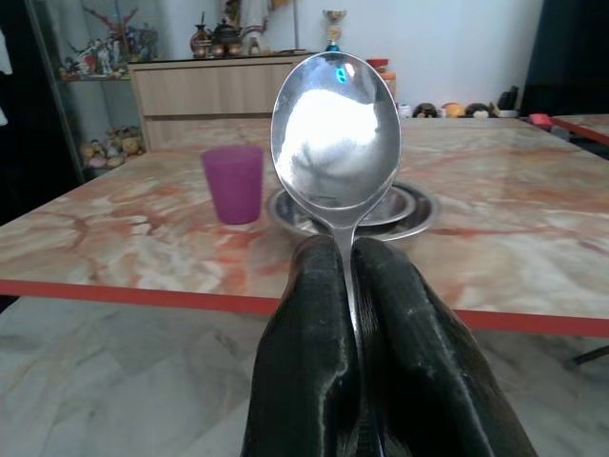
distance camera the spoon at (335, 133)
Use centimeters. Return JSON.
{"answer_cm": 12}
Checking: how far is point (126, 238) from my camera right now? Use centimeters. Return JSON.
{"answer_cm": 43}
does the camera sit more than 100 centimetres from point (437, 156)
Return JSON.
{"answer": false}
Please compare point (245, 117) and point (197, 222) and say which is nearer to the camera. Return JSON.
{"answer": "point (197, 222)"}
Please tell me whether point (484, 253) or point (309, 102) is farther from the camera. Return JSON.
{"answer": "point (484, 253)"}
